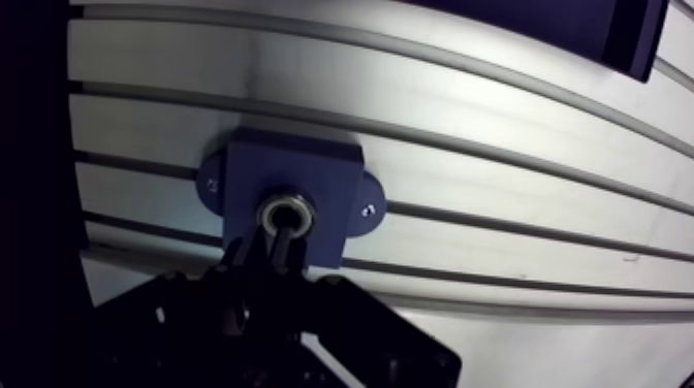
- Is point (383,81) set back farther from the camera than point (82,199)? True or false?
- false
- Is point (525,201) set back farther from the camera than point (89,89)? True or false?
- true
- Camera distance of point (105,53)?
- About 197 millimeters from the camera.
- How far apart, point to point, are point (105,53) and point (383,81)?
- The distance is about 170 millimeters.
